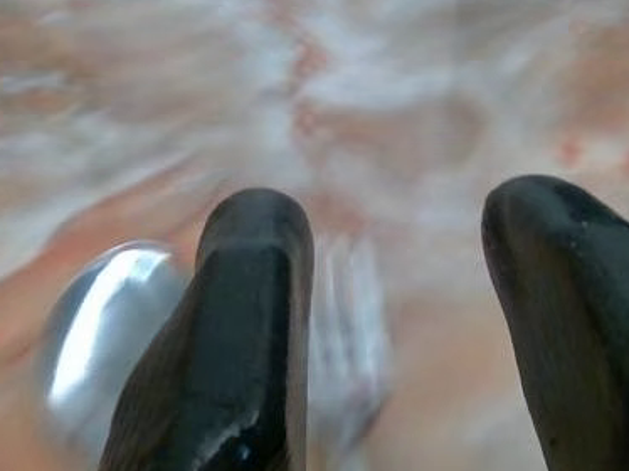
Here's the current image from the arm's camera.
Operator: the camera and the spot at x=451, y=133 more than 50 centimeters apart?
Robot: Nope
